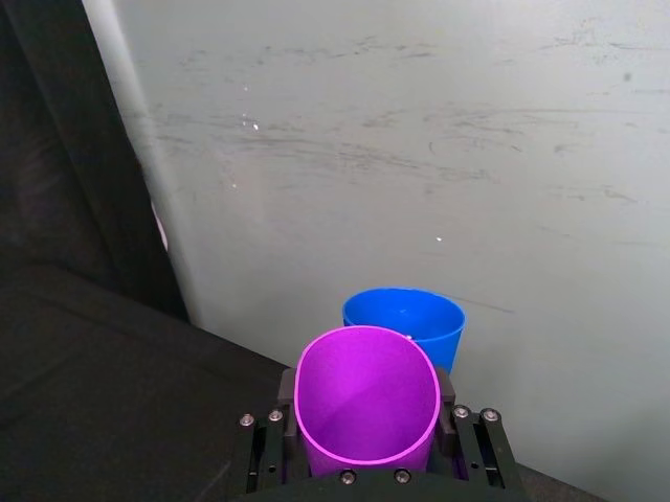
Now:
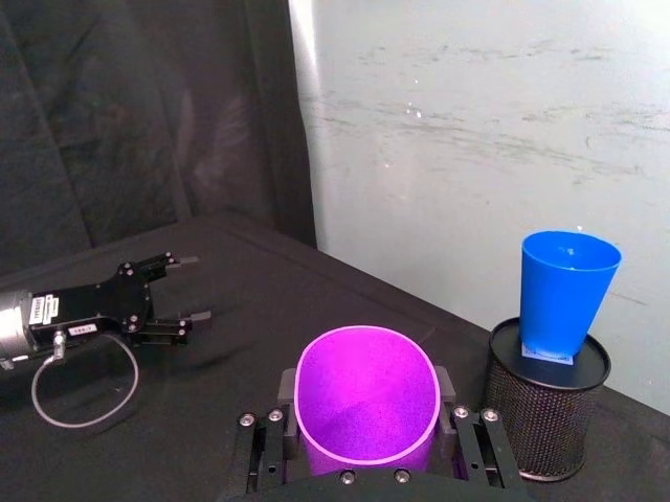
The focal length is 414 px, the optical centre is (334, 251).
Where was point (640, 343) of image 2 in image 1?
[512, 351]
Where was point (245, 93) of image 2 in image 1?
[32, 116]
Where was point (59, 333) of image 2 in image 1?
out of view
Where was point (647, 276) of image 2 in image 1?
[509, 284]
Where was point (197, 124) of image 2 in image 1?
out of view
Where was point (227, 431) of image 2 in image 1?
out of view
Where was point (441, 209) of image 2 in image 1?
[299, 230]
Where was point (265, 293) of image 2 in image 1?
[64, 388]
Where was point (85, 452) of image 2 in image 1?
out of view
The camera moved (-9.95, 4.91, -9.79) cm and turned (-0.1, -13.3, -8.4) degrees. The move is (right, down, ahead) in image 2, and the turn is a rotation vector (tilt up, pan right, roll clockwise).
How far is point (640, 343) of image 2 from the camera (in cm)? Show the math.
Same point in image 1: (512, 351)
Lens distortion: small
Corrected for the turn = (512, 351) rotated by (0.1, 13.3, 8.4) degrees = (620, 400)
Disparity in y = 400 − 343 = 57 px
Pixels from centre = 400 − 251 = 149 px
Depth = (focal length × move down − pixels from centre × move ahead) ÷ disparity = (414 × 4.91 − 149 × (-9.79)) ÷ 57 = (2032.74 − (-1458.71)) ÷ 57 = 3491.45 ÷ 57 = 61.3 cm
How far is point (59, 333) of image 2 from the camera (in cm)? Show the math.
Same point in image 1: out of view, so can't triangulate
Depth by eye ≈ 35.5 cm
